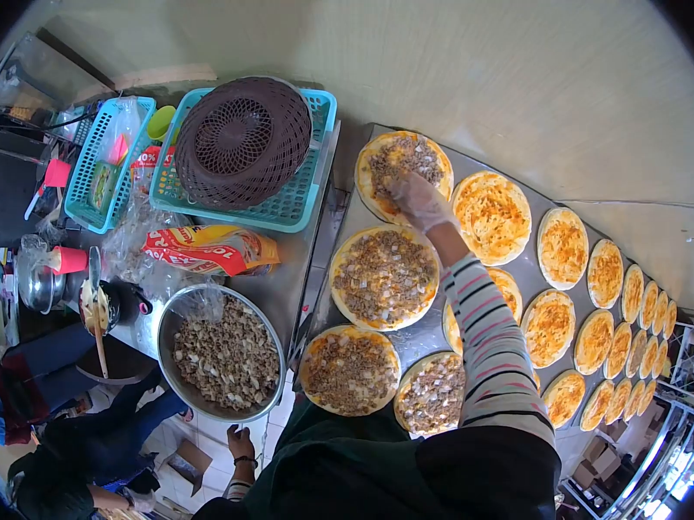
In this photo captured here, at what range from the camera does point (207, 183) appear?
0.337 m

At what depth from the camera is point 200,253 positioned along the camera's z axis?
0.228 m

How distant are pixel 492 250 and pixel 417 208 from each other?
22.0 cm

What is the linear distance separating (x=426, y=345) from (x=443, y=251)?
0.738ft

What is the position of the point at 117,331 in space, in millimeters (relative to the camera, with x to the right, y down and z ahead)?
(-539, 163, 435)

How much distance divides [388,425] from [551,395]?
0.463 m

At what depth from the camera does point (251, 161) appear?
33.3cm

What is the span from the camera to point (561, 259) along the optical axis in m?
0.493

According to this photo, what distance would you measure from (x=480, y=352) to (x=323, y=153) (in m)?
0.362

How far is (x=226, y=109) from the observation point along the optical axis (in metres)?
0.320

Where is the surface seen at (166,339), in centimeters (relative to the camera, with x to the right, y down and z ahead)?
(-35.2, 15.2, 41.5)

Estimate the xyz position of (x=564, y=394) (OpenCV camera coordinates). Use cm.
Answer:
(61.5, 36.5, 48.4)

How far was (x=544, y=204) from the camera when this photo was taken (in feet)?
1.684

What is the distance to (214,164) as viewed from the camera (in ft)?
1.083

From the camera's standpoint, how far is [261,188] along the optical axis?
34.6 cm

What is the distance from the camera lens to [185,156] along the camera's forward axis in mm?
328

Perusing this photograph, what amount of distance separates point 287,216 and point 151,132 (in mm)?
367

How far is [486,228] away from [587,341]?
1.577 feet
